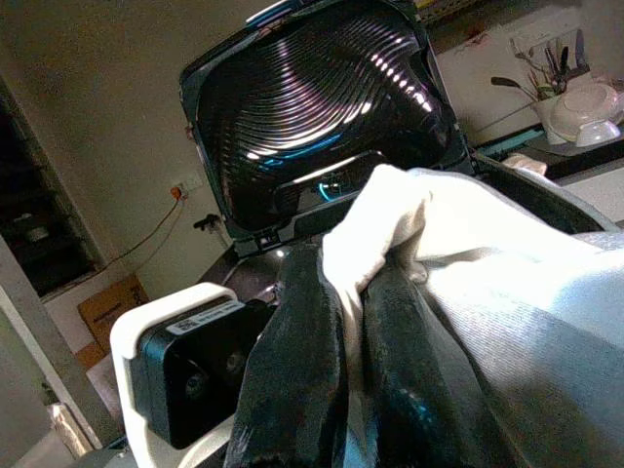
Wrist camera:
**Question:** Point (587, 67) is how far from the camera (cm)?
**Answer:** roughly 130.4 cm

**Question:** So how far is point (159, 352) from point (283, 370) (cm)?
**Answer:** roughly 7.0 cm

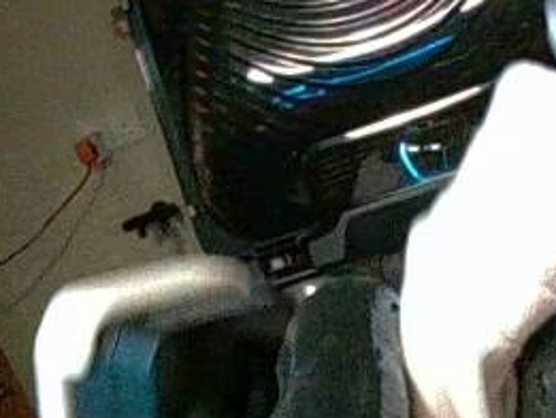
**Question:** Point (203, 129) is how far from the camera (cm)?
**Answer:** roughly 82.3 cm

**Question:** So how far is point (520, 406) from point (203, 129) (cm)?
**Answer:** roughly 75.9 cm

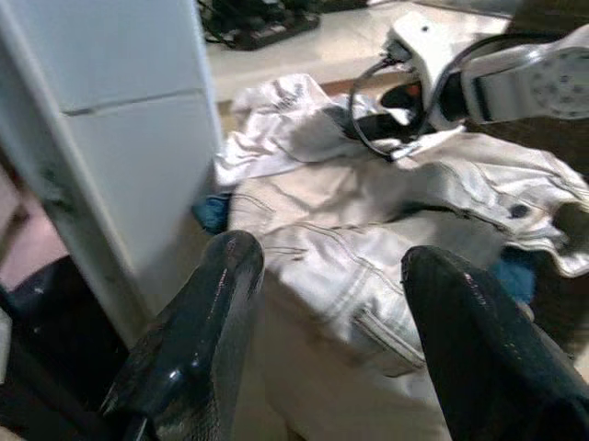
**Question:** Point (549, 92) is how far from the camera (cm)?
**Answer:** roughly 28.1 cm

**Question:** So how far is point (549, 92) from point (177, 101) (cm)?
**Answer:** roughly 30.7 cm

